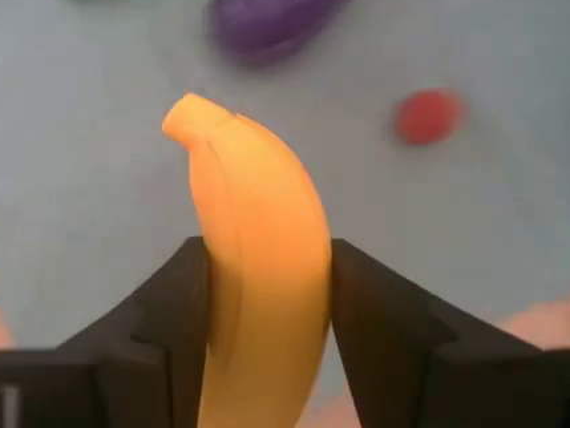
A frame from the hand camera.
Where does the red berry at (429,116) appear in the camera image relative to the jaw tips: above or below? Above.
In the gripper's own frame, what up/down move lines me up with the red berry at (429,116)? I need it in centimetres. 2.2 up
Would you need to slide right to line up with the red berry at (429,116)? Yep.
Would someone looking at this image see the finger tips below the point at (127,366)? Nope.
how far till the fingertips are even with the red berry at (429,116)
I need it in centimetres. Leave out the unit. 7.5
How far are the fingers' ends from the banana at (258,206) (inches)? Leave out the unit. 0.7
